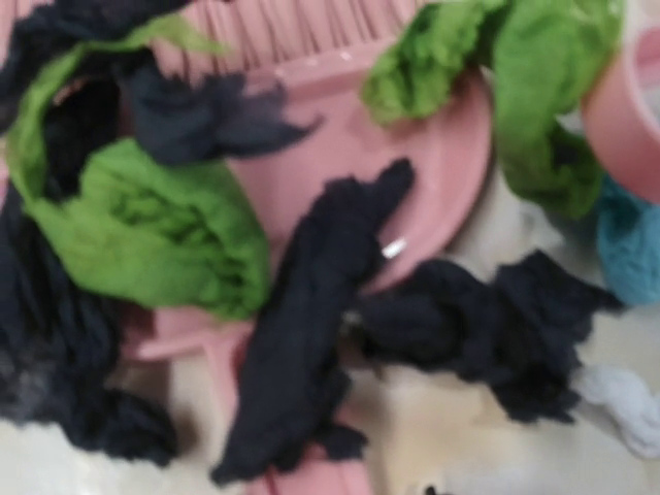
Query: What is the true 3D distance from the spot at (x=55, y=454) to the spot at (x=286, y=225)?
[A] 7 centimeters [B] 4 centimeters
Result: [A]
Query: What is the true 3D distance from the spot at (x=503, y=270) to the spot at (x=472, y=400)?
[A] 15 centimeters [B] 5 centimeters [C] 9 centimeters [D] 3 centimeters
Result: [D]
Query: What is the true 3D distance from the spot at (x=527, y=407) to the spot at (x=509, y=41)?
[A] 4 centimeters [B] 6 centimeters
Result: [B]
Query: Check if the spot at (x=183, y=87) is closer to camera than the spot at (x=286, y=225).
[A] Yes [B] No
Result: [A]
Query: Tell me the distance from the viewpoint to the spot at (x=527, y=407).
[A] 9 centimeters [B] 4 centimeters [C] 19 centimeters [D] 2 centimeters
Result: [A]
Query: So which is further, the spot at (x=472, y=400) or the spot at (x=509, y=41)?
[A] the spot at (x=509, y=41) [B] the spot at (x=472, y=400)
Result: [B]
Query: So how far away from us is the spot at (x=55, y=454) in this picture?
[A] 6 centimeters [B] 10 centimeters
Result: [B]
